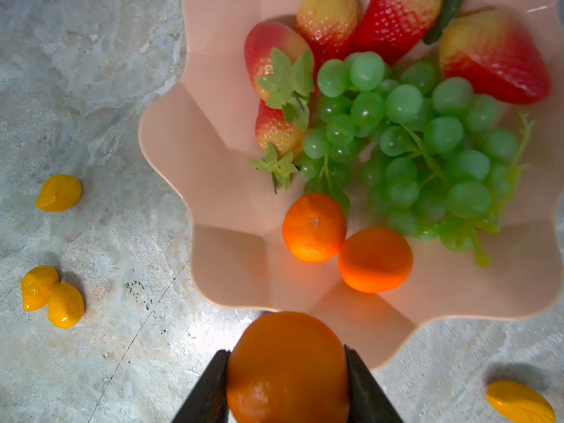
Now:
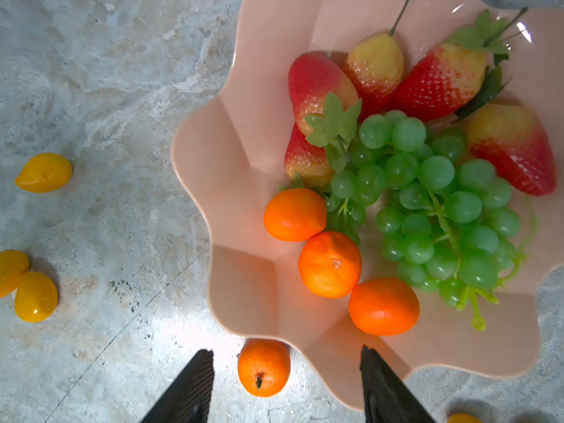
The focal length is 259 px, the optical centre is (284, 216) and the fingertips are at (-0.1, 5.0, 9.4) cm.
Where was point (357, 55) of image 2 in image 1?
[304, 8]
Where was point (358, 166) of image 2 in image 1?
[325, 121]
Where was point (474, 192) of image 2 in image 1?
[452, 116]
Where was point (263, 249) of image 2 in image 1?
[249, 225]
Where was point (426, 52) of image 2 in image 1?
out of view
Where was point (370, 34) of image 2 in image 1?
out of view
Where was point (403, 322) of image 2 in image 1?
[397, 274]
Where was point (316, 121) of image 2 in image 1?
[267, 82]
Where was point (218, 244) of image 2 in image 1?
[199, 224]
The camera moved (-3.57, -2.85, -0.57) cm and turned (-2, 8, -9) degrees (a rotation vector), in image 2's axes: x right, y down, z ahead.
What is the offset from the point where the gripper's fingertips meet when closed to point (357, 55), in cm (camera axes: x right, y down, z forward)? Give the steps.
Same point in image 1: (304, 8)
Lens distortion: small
Without the rotation = (304, 8) rotated by (2, -8, 9) degrees = (302, -2)
Parallax in y = -2 - 55 = -57 px
Pixels from centre = -2 - 216 = -218 px
Depth = (focal length × move down - pixels from centre × move ahead) / parallax = (259 × (-2.85) - (-218) × (-0.57)) / (-57) = (-738.15 - 124.26) / (-57) = -862.41 / (-57) = 15.1 cm
Right of the camera ≈ 4.3 cm
Down from the camera ≈ -8.8 cm
Offset = (right, down, depth) - fingertips = (4.3, -8.8, 15.1) - (-0.1, 5.0, 9.4) = (4.4, -13.8, 5.7) cm
Would closing now pinch that exact spot? no
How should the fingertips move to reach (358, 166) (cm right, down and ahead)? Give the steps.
Same point in image 1: (325, 121)
Lens distortion: small
Without the rotation = (325, 121) rotated by (2, -8, 9) degrees = (304, 117)
Parallax in x = 304 - 358 = -54 px
Pixels from centre = 304 - 284 = 20 px
Depth = (focal length × move right - pixels from centre × move ahead) / parallax = (259 × (-3.57) - 20 × (-0.57)) / (-54) = (-924.63 - (-11.4)) / (-54) = -913.23 / (-54) = 16.9 cm
Right of the camera ≈ 4.8 cm
Down from the camera ≈ -3.0 cm
Offset = (right, down, depth) - fingertips = (4.8, -3.0, 16.9) - (-0.1, 5.0, 9.4) = (4.9, -8.0, 7.5) cm
Would closing now pinch that exact spot? no
